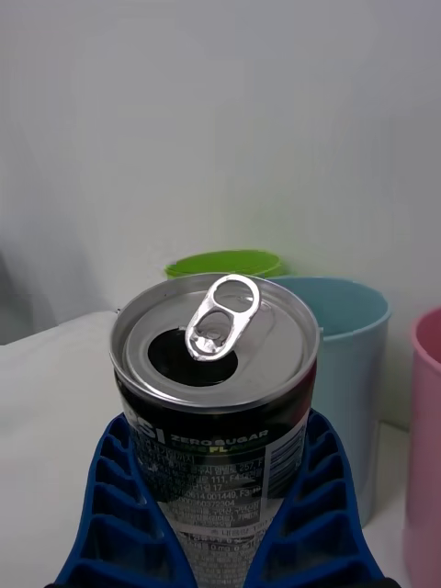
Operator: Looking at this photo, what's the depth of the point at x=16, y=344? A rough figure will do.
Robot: It's 90 cm away.
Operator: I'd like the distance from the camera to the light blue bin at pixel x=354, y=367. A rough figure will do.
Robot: Close to 29 cm.
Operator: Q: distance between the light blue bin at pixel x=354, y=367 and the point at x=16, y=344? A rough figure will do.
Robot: 87 cm
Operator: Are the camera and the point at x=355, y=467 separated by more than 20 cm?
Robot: Yes
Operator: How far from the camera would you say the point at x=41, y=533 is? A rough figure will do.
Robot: Around 39 cm.
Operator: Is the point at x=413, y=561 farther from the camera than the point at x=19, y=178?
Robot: No
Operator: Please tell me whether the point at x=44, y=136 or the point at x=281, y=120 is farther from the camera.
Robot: Farther: the point at x=44, y=136
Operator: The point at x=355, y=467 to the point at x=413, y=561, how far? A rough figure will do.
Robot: Close to 8 cm.
